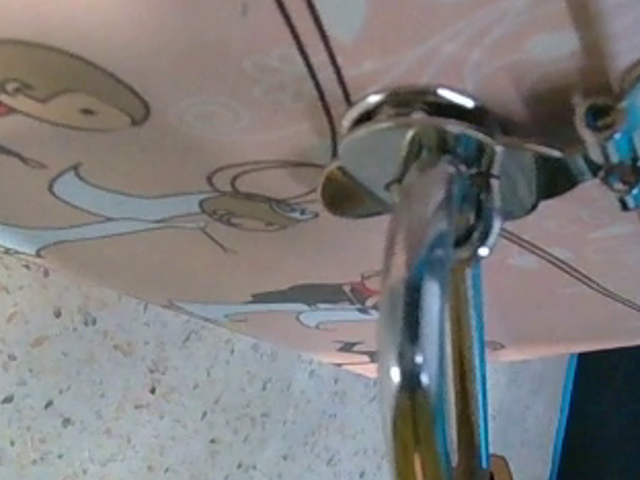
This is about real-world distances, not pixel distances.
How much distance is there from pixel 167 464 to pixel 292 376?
0.056 meters

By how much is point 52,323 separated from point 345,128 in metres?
0.110

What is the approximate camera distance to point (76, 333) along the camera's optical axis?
0.173 meters

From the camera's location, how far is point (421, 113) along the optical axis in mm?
67

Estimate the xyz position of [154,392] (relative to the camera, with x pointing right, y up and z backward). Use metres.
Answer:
(-0.038, -0.036, -0.194)

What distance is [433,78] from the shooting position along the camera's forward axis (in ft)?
0.215

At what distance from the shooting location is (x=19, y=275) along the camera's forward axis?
159 millimetres

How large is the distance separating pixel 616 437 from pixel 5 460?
1.902ft

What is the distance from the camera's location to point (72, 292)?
17.1cm

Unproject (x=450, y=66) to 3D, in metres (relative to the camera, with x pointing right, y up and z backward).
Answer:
(0.011, 0.014, -0.064)

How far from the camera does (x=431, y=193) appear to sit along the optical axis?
63mm

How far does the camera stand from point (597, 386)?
655mm

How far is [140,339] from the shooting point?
0.619 ft

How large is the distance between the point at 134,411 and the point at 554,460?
1.720 feet

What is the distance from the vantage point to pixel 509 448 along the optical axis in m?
0.473

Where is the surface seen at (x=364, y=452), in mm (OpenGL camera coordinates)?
(17, -80, -297)
